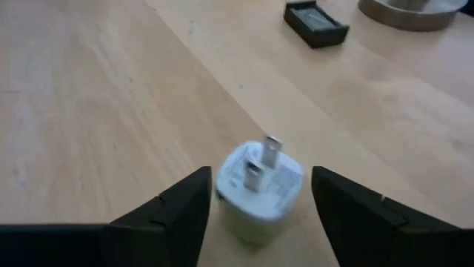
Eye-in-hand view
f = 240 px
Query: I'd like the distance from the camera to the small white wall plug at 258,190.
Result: That's 8.6 cm.
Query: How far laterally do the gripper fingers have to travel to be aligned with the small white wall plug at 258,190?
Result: Just about 0.3 cm to the left.
